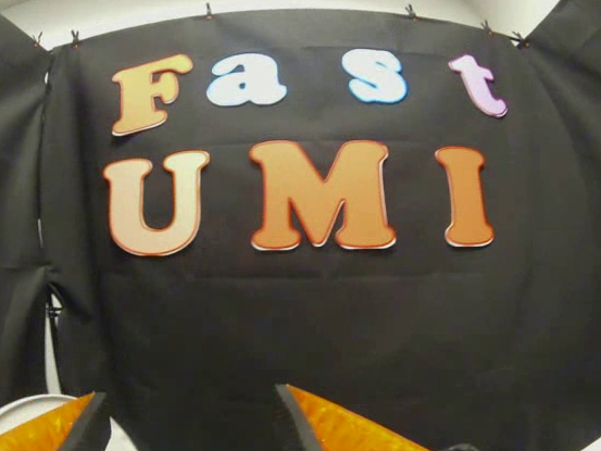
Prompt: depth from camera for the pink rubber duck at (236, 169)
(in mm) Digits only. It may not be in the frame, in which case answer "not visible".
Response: not visible

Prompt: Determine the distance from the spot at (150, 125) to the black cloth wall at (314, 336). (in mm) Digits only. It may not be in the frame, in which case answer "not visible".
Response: 850

